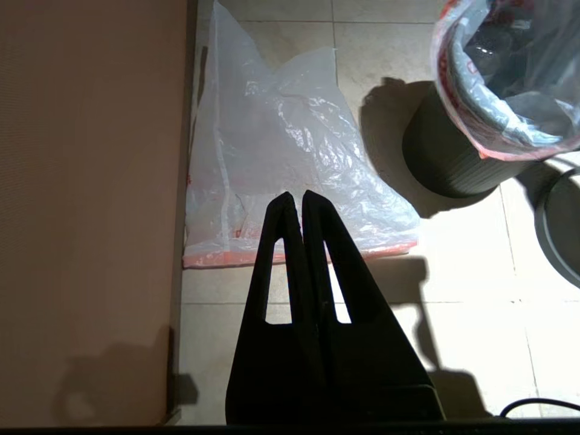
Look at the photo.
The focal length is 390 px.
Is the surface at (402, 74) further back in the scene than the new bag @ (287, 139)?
yes

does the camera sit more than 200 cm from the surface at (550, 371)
no

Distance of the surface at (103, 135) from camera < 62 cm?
yes

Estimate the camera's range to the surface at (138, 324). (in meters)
0.454 m

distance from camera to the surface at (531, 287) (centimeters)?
75.0 cm

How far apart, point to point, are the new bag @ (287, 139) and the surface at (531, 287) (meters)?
0.517 m

